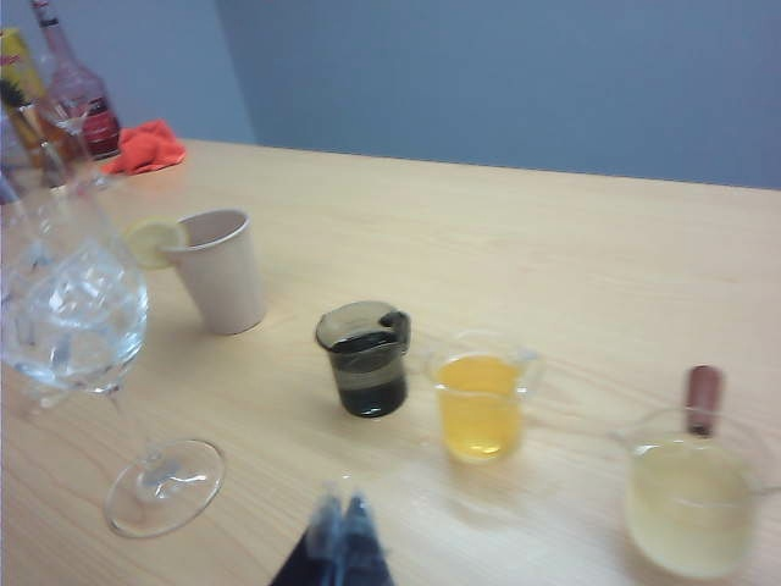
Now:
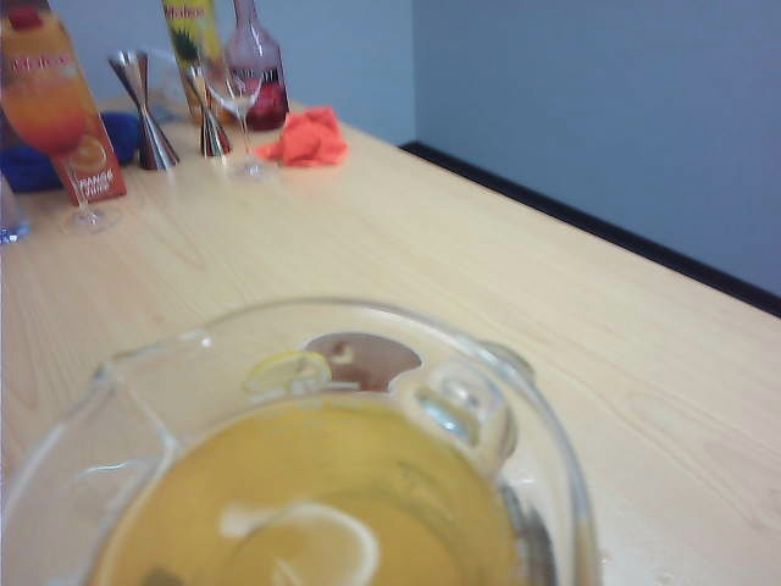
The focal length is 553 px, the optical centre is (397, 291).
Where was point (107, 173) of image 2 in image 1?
out of view
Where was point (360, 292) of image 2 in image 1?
hidden
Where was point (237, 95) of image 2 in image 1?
[68, 116]
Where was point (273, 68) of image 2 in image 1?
[100, 99]
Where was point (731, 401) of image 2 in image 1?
[506, 214]
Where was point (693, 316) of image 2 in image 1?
[477, 180]
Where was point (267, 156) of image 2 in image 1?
[111, 171]
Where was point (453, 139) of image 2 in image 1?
hidden
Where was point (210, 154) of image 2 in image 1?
[53, 185]
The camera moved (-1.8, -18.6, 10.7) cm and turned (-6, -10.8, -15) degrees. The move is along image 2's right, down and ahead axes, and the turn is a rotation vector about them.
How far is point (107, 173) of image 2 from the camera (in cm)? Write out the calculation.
In image 1: out of view, so can't triangulate
Estimated depth ≈ 76.0 cm
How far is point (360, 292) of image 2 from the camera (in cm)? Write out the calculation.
In image 1: hidden, so can't triangulate
Estimated depth ≈ 59.3 cm
